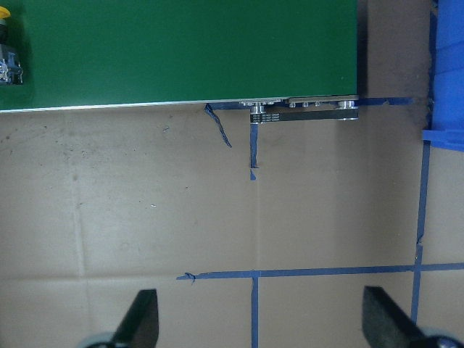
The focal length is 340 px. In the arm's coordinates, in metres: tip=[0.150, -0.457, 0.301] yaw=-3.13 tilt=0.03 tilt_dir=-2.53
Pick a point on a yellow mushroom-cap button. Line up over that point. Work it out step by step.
Yellow mushroom-cap button: pixel (5, 14)
Where the gripper would land: (237, 194)
Offset right in the image ≈ -0.249 m
Offset up in the image ≈ 0.216 m
Image right, in the arm's axes = (cos(yaw), sin(yaw)) = (cos(-3.13), sin(-3.13)) = (-1.000, -0.012)
Image up, in the arm's axes = (-sin(yaw), cos(yaw)) = (0.012, -1.000)
Move = offset right * image right + offset up * image up = -0.249 * (-1.000, -0.012) + 0.216 * (0.012, -1.000) = (0.252, -0.213) m
New position = tip + move = (0.150, -0.457) + (0.252, -0.213) = (0.402, -0.670) m
Distance to move = sqrt(0.252^2 + (-0.213)^2) = 0.330 m
Lined up before moving (within 0.02 m)? 0.330 >= 0.02, so no
